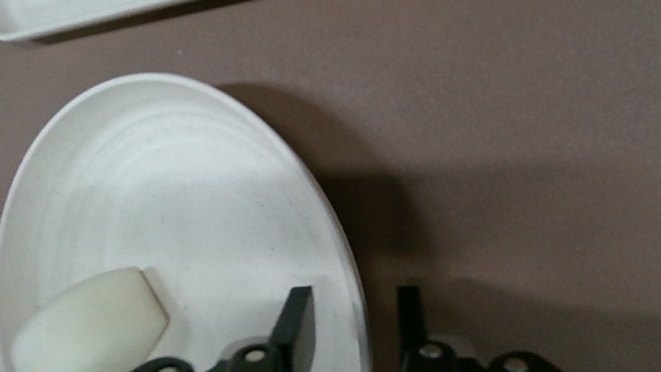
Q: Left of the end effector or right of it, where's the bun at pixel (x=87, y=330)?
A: Left.
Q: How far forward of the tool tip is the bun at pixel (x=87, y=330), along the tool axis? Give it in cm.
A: 2.5 cm.
